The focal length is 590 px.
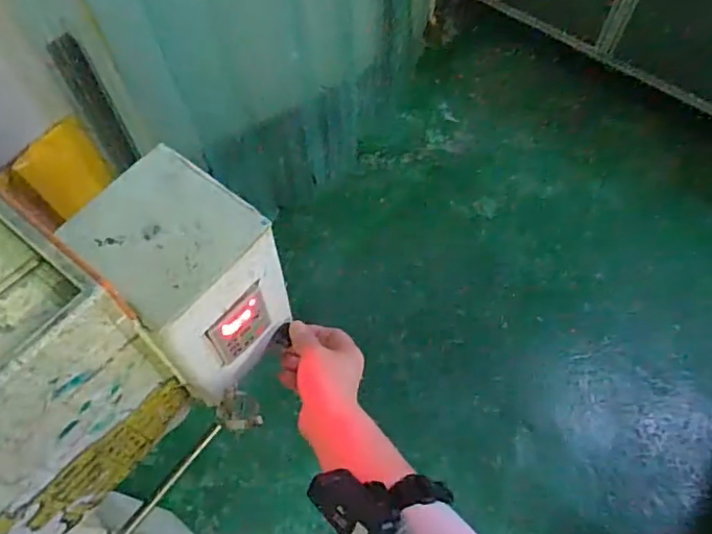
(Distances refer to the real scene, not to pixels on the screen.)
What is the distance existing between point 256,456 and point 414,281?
1.908 feet

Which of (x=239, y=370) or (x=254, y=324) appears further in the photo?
(x=239, y=370)

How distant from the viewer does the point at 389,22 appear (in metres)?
1.51

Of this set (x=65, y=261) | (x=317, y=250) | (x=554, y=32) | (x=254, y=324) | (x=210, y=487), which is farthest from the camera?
(x=554, y=32)

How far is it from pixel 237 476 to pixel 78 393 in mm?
983

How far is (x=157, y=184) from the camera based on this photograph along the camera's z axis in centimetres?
49.2

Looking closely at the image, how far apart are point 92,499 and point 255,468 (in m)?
0.83

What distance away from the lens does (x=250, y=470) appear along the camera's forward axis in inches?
52.27

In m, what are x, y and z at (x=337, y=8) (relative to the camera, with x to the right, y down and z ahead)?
(-0.040, -0.572, 1.304)

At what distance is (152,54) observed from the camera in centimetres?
102.2

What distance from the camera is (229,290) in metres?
0.49

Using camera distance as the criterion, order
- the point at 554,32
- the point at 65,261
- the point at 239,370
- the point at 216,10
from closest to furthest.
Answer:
the point at 65,261 < the point at 239,370 < the point at 216,10 < the point at 554,32

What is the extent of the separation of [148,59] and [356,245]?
754mm

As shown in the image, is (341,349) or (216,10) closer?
(341,349)

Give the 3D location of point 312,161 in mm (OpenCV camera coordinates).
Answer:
(-111, -273, 1514)

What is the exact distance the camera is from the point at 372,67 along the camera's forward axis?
1556mm

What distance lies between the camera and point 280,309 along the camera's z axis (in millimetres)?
588

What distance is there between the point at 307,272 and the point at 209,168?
482mm

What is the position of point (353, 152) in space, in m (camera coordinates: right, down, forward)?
(-0.007, -0.321, 1.653)

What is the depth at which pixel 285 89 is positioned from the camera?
1312 mm

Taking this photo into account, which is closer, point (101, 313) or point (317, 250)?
point (101, 313)

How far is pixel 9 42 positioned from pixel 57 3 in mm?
89

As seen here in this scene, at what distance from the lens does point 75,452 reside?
18.34 inches
